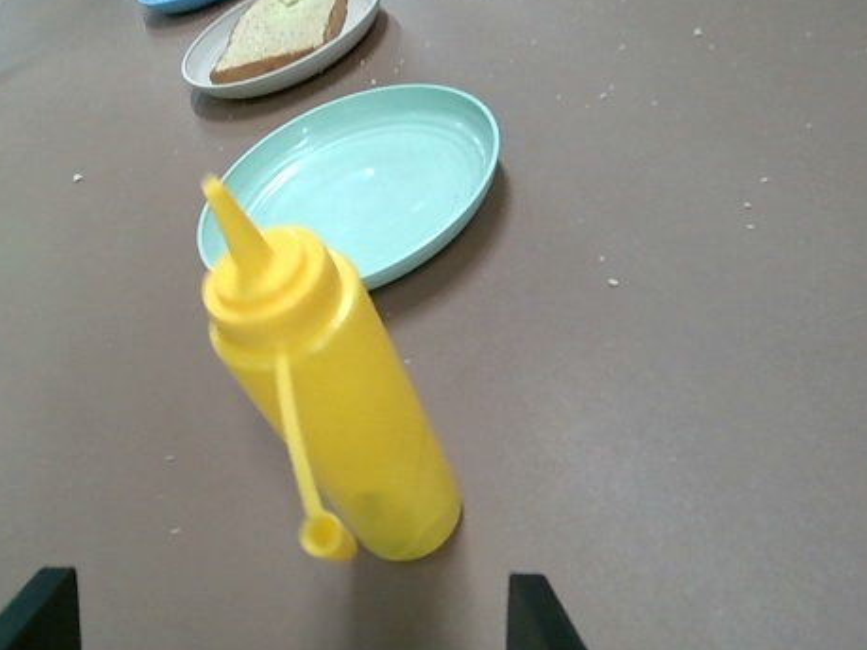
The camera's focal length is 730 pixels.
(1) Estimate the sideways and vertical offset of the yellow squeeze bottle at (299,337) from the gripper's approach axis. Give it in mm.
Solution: Left: 2 millimetres and up: 52 millimetres
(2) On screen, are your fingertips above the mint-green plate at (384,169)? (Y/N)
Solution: N
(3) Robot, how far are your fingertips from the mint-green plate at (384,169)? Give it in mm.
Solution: Roughly 355 millimetres
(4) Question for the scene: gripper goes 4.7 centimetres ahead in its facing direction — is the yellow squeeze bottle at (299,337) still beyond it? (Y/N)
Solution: N
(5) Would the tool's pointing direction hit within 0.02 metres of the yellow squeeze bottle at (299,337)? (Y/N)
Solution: N
